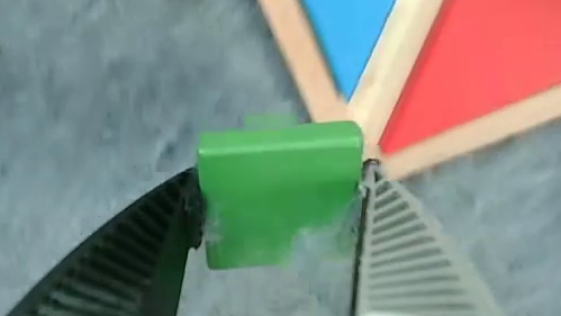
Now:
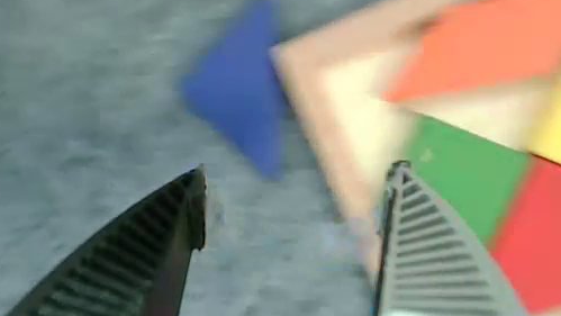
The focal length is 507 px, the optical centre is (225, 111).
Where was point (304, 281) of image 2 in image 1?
[234, 111]
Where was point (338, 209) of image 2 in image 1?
[267, 25]
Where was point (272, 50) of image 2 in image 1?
out of view
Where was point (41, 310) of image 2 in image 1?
on the gripper
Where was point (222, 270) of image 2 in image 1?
[143, 108]
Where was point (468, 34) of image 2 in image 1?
out of view
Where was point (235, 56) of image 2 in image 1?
out of view
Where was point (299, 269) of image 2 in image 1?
[228, 98]
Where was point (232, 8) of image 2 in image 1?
out of view
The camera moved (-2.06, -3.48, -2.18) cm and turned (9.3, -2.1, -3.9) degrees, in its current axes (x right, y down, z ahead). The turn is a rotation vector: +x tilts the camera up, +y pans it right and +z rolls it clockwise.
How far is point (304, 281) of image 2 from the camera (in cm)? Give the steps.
In image 1: (234, 111)
Lens distortion: small
Corrected for the turn = (234, 111) rotated by (-9.3, 2.1, 3.9) degrees = (250, 195)
Shift in y = 195 - 281 = -86 px
Pixels from centre = 195 - 111 = 84 px
Depth = (focal length * move down - pixels from centre * move ahead) / shift = (507 * (-3.48) - 84 * (-2.18)) / (-86) = (-1764.36 - (-183.12)) / (-86) = -1581.24 / (-86) = 18.4 cm
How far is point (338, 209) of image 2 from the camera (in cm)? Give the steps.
In image 1: (267, 25)
Lens distortion: small
Corrected for the turn = (267, 25) rotated by (-9.3, 2.1, 3.9) degrees = (288, 112)
Shift in y = 112 - 209 = -97 px
Pixels from centre = 112 - 111 = 1 px
Depth = (focal length * move down - pixels from centre * move ahead) / shift = (507 * (-3.48) - 1 * (-2.18)) / (-97) = (-1764.36 - (-2.18)) / (-97) = -1762.18 / (-97) = 18.2 cm
